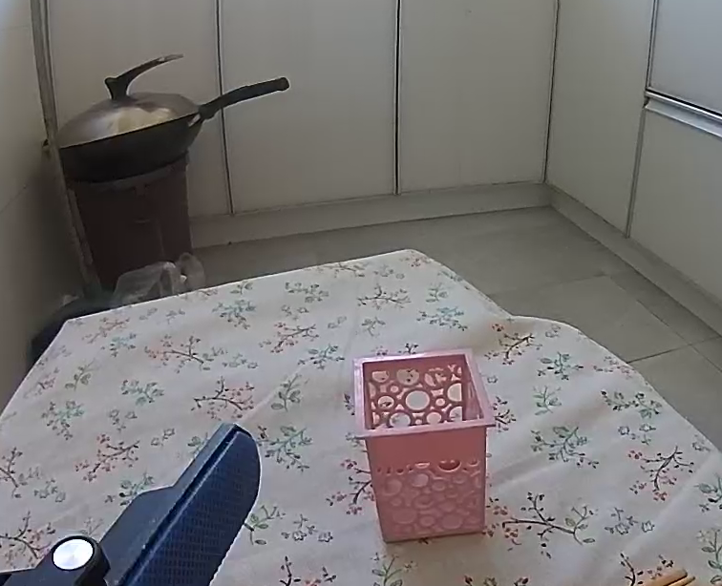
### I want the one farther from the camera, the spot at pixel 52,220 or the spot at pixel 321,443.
the spot at pixel 52,220

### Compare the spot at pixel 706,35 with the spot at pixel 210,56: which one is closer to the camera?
the spot at pixel 706,35

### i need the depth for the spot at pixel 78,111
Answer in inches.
46.1 inches

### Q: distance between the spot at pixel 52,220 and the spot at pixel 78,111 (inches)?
9.8 inches

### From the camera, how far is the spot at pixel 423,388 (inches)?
15.2 inches

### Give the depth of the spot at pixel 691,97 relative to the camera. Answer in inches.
34.7 inches

